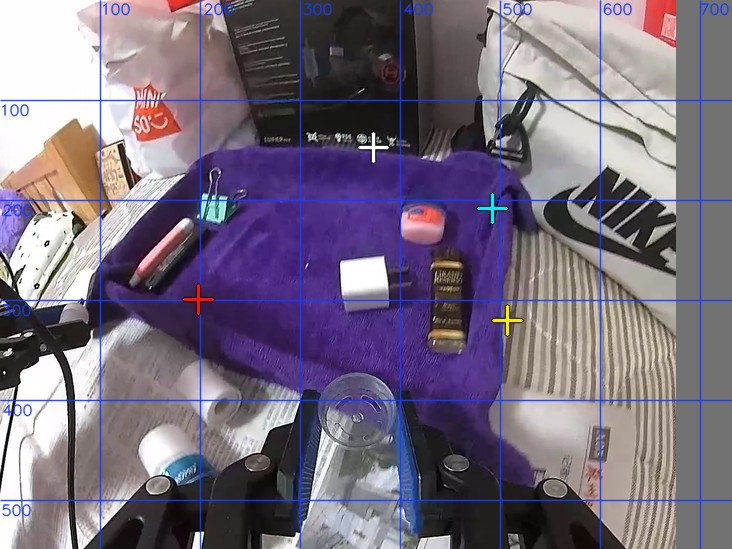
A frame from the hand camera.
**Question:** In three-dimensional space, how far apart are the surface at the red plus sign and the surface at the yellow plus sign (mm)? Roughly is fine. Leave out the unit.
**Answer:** 230

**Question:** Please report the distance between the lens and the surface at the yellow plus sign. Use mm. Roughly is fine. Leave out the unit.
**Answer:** 196

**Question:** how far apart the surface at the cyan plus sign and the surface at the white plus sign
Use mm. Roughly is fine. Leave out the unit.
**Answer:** 178

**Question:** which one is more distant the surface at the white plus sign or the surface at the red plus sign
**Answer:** surface at the white plus sign

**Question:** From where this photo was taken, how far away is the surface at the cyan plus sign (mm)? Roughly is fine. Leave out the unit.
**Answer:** 224

